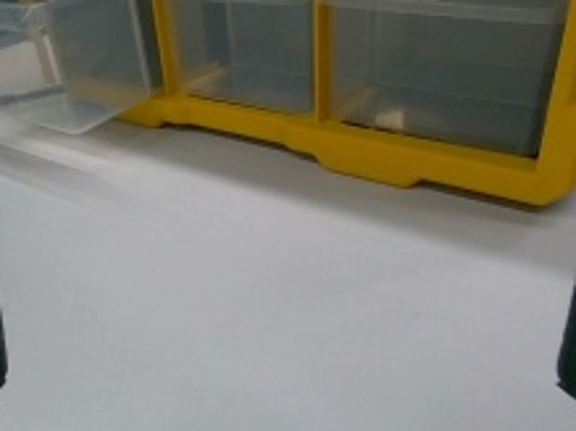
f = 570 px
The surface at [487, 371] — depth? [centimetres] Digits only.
20.4
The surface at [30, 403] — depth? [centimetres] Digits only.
19.8
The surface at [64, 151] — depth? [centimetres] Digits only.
38.7
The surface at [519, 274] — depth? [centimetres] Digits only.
24.8
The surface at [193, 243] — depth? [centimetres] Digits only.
28.1
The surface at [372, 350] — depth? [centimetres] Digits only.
21.5
